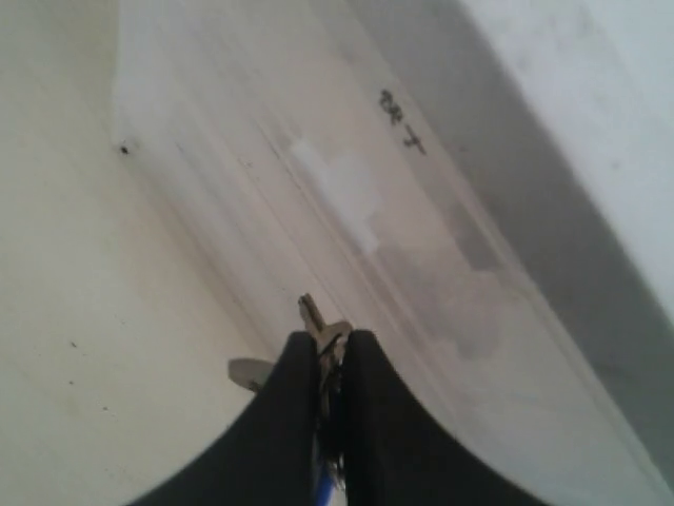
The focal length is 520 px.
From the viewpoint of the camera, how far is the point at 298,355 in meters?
0.10

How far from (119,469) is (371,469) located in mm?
216

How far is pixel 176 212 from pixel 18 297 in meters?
0.08

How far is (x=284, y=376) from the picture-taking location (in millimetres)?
94

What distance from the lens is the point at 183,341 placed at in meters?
0.26

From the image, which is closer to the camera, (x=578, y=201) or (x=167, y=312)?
(x=578, y=201)

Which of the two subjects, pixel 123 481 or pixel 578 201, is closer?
pixel 578 201

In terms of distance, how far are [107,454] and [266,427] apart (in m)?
0.20

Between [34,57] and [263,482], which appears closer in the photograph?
[263,482]

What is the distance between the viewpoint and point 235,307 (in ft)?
0.89

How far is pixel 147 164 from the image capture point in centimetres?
26.5

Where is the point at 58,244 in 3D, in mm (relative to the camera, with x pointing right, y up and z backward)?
(-132, -6, -249)

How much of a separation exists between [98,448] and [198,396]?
0.05 m

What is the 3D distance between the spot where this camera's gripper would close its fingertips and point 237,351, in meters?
0.16

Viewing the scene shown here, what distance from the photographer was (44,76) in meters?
0.26

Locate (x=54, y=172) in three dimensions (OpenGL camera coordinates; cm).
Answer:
(-13.7, 2.8, -25.5)

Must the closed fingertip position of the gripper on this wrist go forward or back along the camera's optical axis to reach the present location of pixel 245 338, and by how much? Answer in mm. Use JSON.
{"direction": "forward", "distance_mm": 151}

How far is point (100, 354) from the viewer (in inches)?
9.65

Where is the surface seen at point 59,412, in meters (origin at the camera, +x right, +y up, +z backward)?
(-0.123, -0.081, -0.235)

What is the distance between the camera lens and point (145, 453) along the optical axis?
0.24m

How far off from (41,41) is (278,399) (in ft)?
0.85

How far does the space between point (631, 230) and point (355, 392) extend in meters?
0.05

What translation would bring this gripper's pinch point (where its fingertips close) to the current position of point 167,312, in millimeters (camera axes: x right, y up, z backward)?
(-83, -9, -140)

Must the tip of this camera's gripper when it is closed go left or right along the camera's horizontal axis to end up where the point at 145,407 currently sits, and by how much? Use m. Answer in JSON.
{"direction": "left", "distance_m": 0.089}

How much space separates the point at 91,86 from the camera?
0.27 metres
